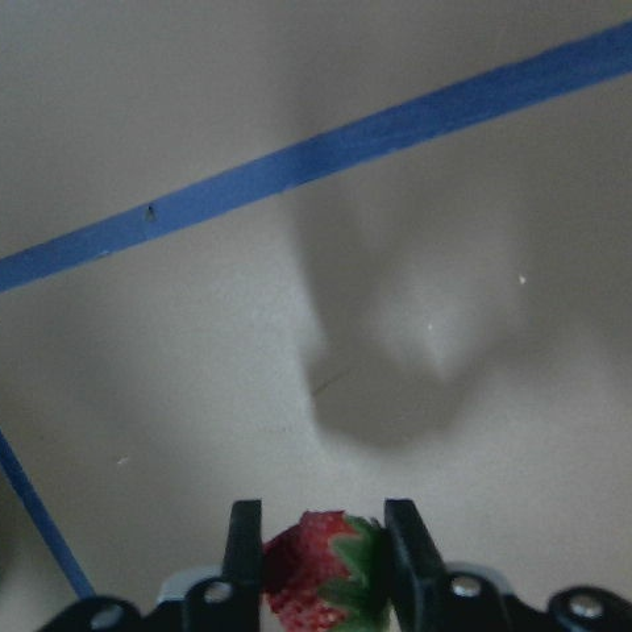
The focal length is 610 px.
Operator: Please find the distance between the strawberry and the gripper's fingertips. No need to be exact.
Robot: 1 inch.
